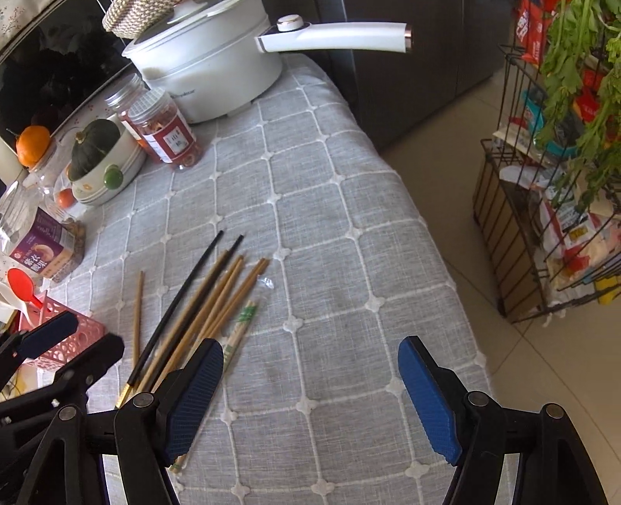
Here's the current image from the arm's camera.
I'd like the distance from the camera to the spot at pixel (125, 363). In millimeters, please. approx. 258 mm
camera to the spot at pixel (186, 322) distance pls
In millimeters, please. approx. 259 mm
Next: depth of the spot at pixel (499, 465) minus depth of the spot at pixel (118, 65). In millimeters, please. approx. -352 mm
